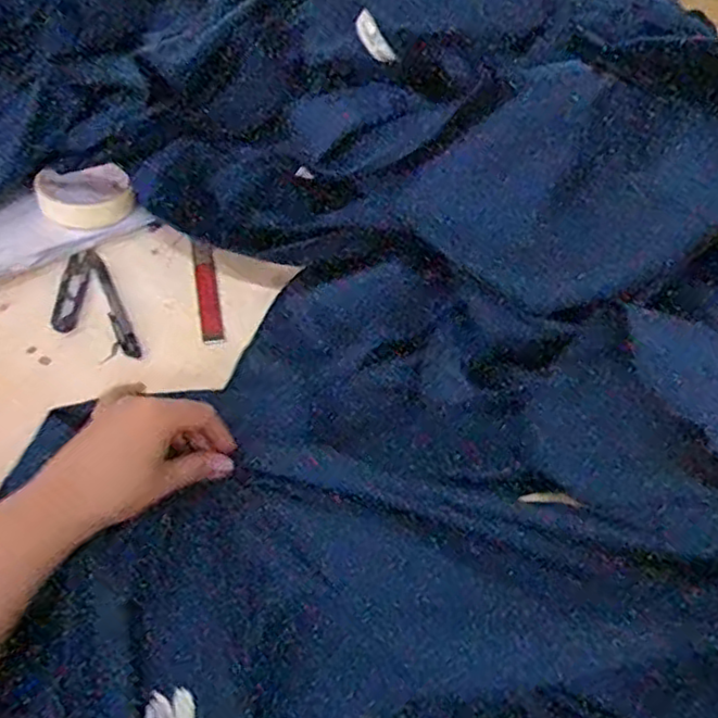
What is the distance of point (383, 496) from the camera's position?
1.568 feet

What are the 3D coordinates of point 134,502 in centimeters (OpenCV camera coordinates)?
(-13.4, 8.5, 43.6)

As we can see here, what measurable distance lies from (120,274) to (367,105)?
25.7cm

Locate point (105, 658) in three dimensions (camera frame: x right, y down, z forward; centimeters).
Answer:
(-13.3, 15.7, 38.6)

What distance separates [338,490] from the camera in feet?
1.561

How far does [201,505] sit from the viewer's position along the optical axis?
0.456 meters

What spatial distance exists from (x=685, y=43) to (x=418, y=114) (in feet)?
0.697

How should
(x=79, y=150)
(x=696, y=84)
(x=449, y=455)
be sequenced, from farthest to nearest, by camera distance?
(x=79, y=150)
(x=696, y=84)
(x=449, y=455)

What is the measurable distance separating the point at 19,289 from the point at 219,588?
0.336m

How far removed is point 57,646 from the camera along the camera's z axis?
388 millimetres

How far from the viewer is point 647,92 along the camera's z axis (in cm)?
56.3

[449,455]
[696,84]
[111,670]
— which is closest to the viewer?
[111,670]

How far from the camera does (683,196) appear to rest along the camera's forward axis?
1.743 ft

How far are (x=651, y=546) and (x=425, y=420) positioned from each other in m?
0.163

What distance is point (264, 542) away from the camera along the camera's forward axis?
1.457 feet

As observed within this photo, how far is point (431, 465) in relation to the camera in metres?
0.493

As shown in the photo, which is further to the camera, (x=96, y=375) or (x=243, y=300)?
(x=243, y=300)

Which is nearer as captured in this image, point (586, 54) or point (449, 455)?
point (449, 455)

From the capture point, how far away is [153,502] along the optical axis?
0.445 m

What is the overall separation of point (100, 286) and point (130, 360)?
0.304 ft

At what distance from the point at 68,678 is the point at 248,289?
34.4 cm

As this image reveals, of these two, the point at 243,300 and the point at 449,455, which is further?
the point at 243,300

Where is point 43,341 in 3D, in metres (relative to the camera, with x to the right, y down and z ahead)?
(-0.250, -0.014, 0.575)
